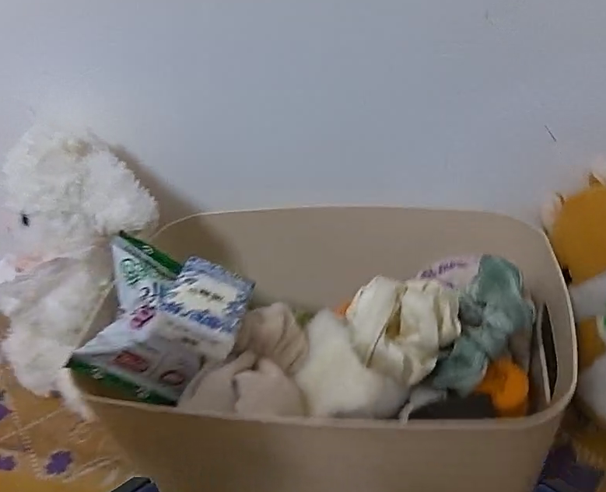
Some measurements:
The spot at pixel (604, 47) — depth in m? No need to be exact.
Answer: 0.33 m
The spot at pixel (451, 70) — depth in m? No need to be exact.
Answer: 0.37 m
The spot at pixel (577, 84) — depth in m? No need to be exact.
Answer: 0.35 m
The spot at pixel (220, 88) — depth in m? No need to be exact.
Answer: 0.41 m
